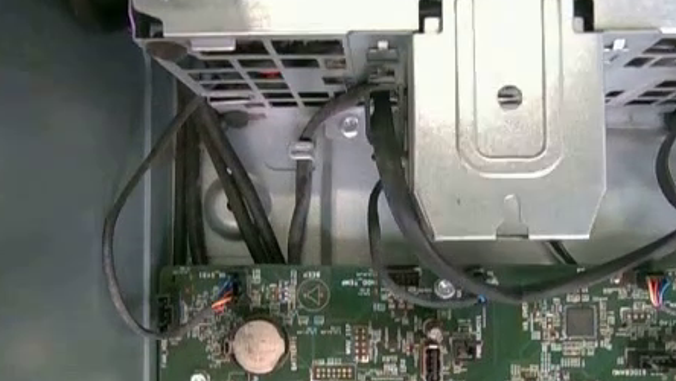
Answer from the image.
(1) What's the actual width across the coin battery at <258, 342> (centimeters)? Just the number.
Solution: 2.1
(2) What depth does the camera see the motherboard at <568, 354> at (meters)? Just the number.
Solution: 0.231
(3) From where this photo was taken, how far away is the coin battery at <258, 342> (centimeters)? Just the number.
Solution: 22.7
